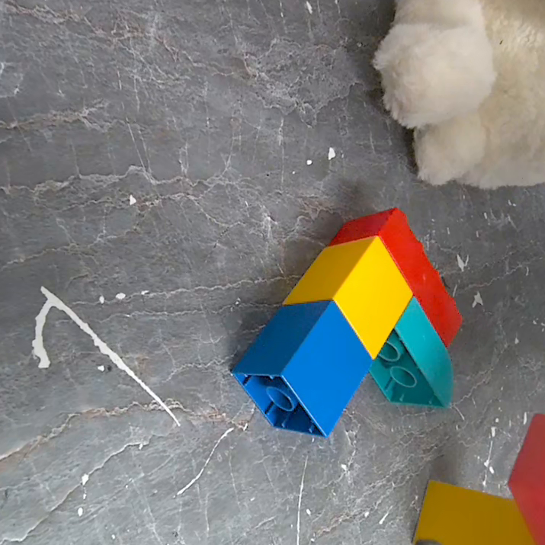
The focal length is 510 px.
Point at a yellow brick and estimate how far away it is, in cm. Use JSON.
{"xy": [351, 277], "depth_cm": 20.7}
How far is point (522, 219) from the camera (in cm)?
34.4
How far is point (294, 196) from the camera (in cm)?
23.8
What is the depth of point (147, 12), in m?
0.207
